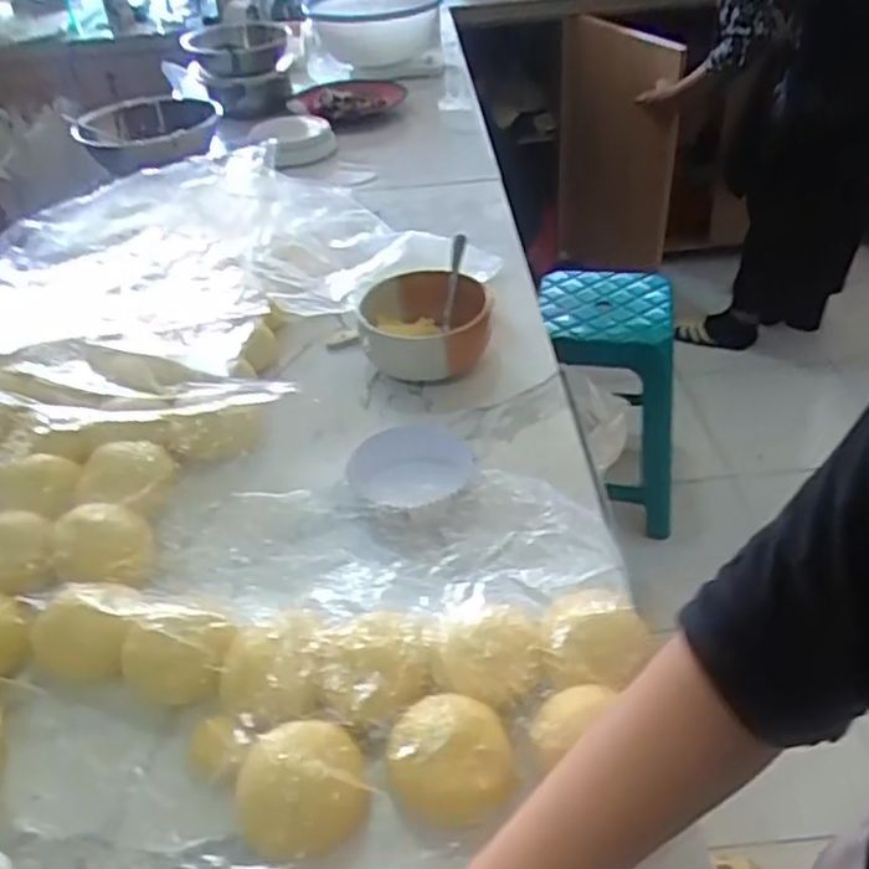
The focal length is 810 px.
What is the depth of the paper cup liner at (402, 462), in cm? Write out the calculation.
Opposite edges: (346, 477), (475, 459)
Physical size ≈ 10.8 cm
Apparent size = √((475 - 346)² + (477 - 459)²) = 130 px
Distance from the camera = focal length × physical size / apparent size = 810 × 10.8 / 130 = 67.3 cm
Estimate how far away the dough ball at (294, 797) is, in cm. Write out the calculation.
Opposite edges: (302, 720), (302, 857)
Physical size ≈ 7.6 cm
Apparent size = 857 - 720 = 137 px
Distance from the camera = focal length × physical size / apparent size = 810 × 7.6 / 137 = 44.9 cm
